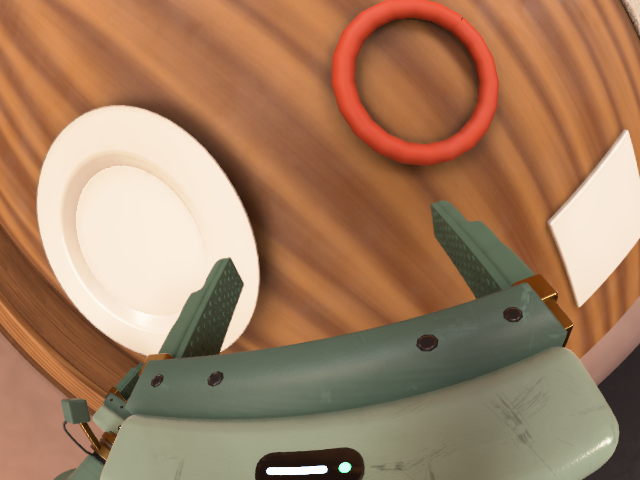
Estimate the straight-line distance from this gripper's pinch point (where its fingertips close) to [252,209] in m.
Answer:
0.093

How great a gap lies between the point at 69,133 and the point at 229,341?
0.242m

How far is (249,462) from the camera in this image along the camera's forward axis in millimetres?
40

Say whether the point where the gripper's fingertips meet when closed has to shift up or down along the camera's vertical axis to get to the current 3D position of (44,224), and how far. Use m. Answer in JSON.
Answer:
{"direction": "up", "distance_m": 0.020}

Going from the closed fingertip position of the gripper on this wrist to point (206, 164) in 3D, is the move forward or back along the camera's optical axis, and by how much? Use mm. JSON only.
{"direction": "forward", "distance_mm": 31}

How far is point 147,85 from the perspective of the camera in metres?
0.176

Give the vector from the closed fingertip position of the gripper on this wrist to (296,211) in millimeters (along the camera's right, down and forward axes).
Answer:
(-24, -25, 67)

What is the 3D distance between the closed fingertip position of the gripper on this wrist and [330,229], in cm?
7.4

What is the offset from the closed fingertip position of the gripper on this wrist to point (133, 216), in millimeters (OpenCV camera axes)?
(-171, -24, 65)

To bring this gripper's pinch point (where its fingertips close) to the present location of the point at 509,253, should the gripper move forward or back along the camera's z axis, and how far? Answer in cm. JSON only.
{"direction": "back", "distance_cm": 6.6}

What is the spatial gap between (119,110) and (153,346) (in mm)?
238

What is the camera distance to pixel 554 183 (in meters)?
0.202

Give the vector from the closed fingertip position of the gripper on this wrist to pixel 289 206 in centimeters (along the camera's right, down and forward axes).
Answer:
(-2.9, -2.9, 6.6)

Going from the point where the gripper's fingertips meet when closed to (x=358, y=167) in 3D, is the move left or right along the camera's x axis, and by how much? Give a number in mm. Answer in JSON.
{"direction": "right", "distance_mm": 22}

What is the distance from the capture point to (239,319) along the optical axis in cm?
24.0

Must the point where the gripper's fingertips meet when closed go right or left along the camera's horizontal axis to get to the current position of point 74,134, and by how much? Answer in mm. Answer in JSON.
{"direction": "left", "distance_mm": 214}

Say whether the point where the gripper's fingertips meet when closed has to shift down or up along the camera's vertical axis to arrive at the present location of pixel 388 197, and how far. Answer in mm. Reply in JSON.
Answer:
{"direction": "up", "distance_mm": 36}

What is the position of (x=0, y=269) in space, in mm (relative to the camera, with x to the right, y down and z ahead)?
(-2504, 231, 1240)

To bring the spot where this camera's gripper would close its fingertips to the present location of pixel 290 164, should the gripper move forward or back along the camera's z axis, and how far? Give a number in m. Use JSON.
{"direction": "forward", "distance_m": 0.052}

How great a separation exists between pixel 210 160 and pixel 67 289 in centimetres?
24.8
